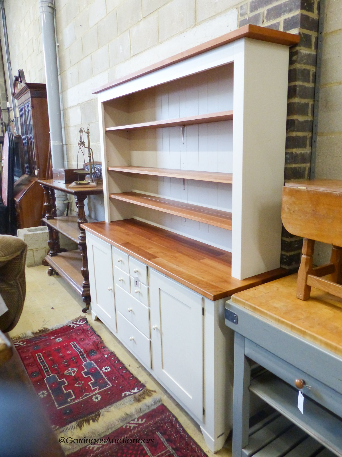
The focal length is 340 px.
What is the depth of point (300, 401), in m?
1.168
